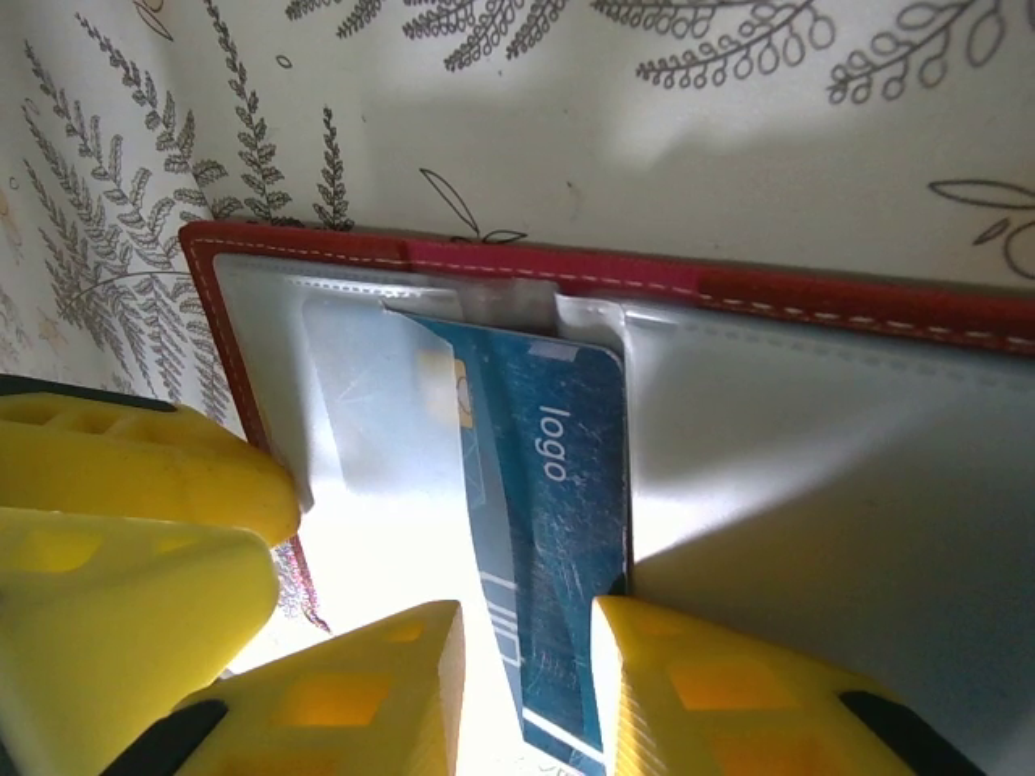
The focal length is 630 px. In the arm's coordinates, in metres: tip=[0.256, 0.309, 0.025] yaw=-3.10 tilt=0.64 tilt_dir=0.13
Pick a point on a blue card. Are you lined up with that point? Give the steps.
Blue card: pixel (550, 487)
Going straight down, the gripper lands at: (553, 601)
Offset right in the image ≈ 0.000 m
Offset up in the image ≈ 0.022 m
Image right, in the arm's axes = (cos(yaw), sin(yaw)) = (cos(-3.10), sin(-3.10)) = (-0.999, -0.042)
Image up, in the arm's axes = (-sin(yaw), cos(yaw)) = (0.042, -0.999)
Move = offset right · image right + offset up · image up = 0.000 · (-0.999, -0.042) + 0.022 · (0.042, -0.999) = (0.001, -0.022) m
New position = tip + move = (0.256, 0.309) + (0.001, -0.022) = (0.257, 0.287) m
Distance to move = √(0.001² + (-0.022)²) = 0.022 m
Lined up (within 0.02 m)? 0.022 ≥ 0.02, so no
